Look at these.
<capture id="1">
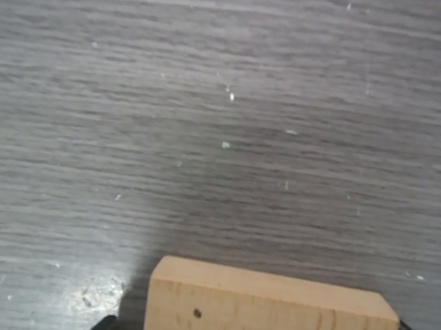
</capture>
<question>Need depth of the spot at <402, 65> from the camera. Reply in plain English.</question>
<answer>Approximately 0.079m.</answer>
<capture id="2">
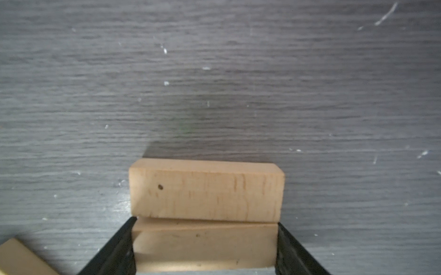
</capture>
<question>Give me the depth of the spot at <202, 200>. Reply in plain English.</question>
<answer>I'd estimate 0.074m.</answer>
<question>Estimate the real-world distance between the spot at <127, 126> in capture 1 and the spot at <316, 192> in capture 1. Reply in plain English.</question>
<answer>Best guess: 0.064m.</answer>
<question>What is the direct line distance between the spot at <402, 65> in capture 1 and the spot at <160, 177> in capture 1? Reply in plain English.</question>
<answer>Close to 0.083m.</answer>
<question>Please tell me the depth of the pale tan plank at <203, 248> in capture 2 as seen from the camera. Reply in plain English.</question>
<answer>The pale tan plank at <203, 248> in capture 2 sits about 0.075m away.</answer>
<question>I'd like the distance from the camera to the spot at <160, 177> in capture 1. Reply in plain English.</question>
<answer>Roughly 0.093m.</answer>
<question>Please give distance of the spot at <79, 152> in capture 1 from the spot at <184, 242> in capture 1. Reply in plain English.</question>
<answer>I get 0.044m.</answer>
